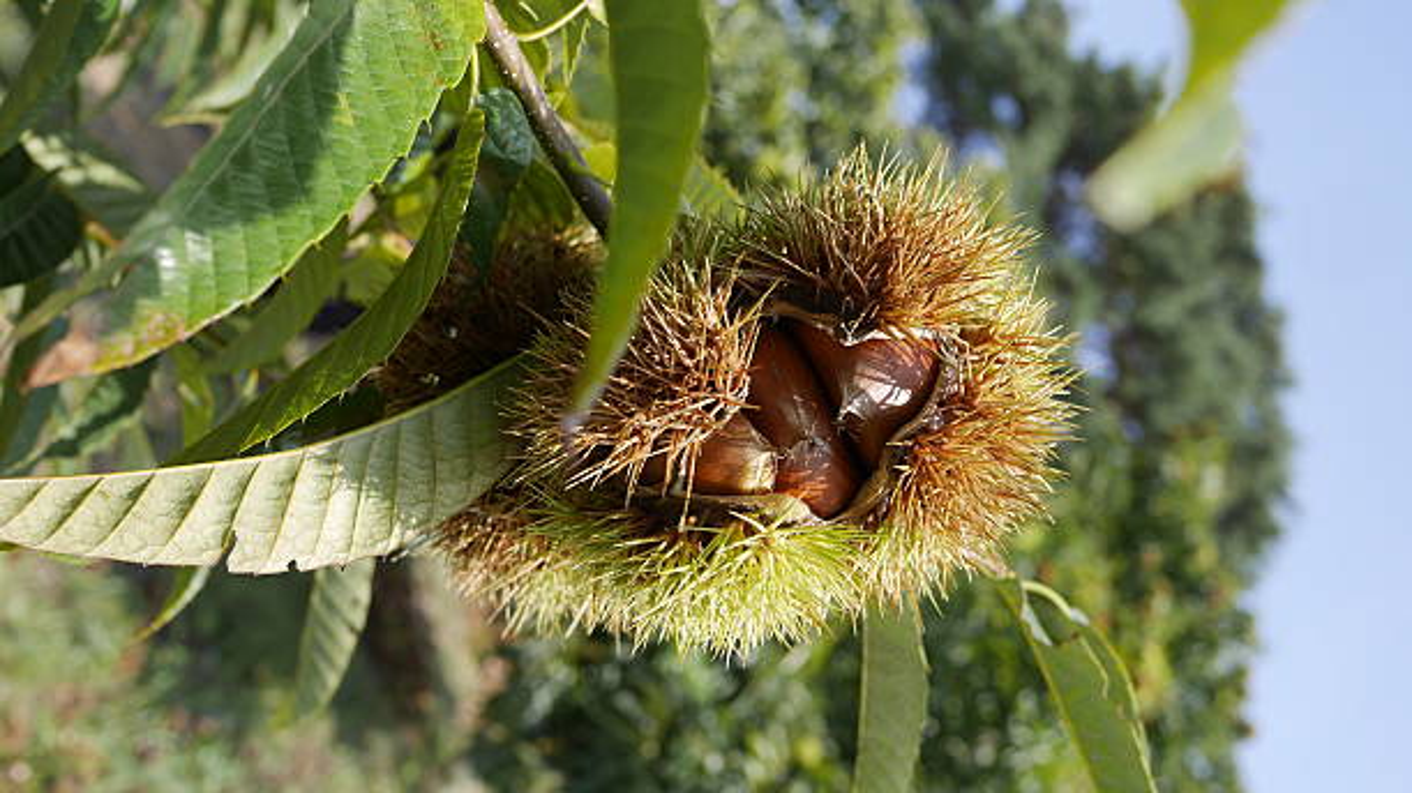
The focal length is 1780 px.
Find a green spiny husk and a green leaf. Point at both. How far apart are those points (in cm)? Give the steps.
Green spiny husk: pixel (702, 383), depth ≈ 25.3 cm
Green leaf: pixel (367, 323), depth ≈ 24.8 cm
Difference across the image ≈ 4.7 cm
Depth difference = 25.3 - 24.8 = 0.5 cm
Distance = sqrt(difference across the image^2 + depth difference^2) = sqrt(4.7^2 + 0.5^2) = 4.7 cm
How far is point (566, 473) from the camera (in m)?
0.258
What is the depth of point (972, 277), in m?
0.269
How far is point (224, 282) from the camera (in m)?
0.228
